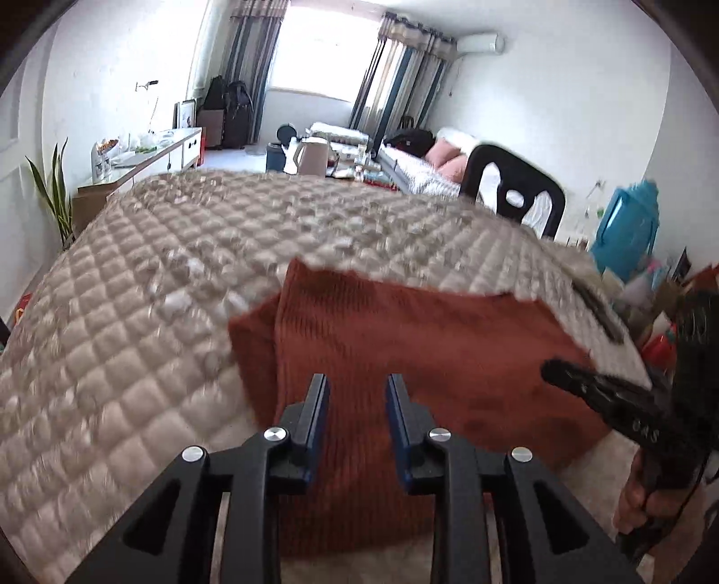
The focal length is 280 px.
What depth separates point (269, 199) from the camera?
33.9 cm

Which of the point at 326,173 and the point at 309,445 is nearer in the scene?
the point at 309,445

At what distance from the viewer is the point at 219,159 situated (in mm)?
2556

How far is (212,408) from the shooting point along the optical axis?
136mm

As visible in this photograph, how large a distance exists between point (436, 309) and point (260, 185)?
31.1cm

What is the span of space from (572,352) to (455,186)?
7.935 ft

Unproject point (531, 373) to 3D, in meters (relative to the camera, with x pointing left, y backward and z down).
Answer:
(-0.146, -0.192, 0.053)

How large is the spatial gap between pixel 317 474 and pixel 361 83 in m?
4.357

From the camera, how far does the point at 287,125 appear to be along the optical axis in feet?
6.955

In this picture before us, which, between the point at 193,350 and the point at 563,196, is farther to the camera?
the point at 563,196

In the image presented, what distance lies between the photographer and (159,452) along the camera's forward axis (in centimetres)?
10.6

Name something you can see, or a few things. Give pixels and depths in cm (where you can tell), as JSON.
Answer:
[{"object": "plant", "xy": [54, 192]}, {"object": "rust-red knitted garment", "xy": [427, 351], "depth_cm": 19.0}, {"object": "black chair", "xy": [512, 189], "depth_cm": 59.8}, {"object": "white cabinet", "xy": [162, 154], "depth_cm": 137.2}, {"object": "quilted beige bed cover", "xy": [157, 269], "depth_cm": 19.8}]

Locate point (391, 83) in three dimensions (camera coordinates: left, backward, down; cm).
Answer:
(-51.0, -296.4, -324.2)

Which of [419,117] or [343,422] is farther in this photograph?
[419,117]

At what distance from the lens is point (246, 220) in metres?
0.288

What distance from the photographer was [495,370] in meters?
0.189

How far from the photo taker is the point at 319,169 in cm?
120.1

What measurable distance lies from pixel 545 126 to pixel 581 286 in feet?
8.029
